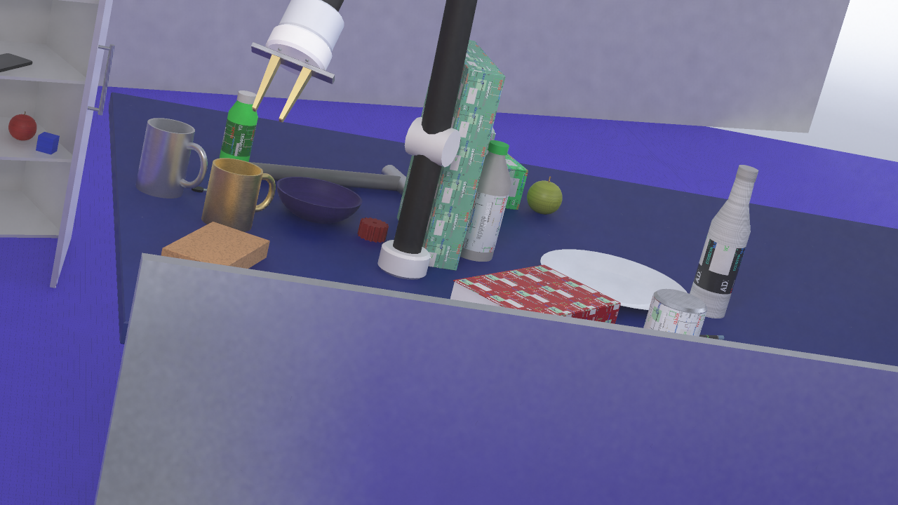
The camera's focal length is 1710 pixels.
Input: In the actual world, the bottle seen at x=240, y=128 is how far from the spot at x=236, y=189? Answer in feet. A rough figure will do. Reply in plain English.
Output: roughly 1 foot
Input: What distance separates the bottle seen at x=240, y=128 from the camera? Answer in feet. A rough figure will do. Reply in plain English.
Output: Somewhere near 9 feet.
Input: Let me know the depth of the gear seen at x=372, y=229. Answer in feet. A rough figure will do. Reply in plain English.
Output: Roughly 8 feet from the viewpoint.
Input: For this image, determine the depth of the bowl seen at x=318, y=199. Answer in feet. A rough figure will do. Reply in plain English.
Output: 9 feet.
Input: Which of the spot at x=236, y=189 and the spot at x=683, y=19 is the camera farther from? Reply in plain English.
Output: The spot at x=683, y=19 is deeper.
